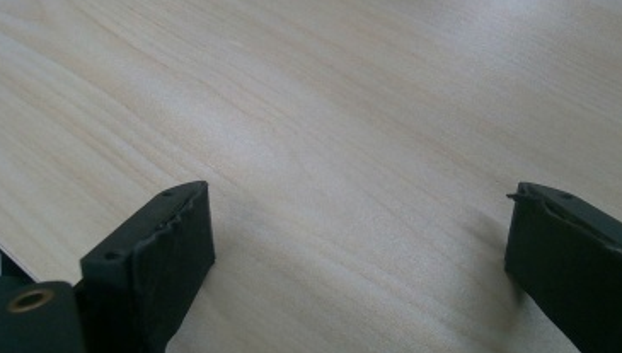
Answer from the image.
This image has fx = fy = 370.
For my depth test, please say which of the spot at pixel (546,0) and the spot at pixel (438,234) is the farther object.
The spot at pixel (546,0).
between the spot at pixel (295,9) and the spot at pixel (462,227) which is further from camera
The spot at pixel (295,9).
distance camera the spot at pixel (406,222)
About 109 mm.
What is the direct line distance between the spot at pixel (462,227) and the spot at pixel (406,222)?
About 17 mm.
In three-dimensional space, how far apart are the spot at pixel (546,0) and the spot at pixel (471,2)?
About 31 mm.
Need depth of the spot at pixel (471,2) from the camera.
About 147 mm.
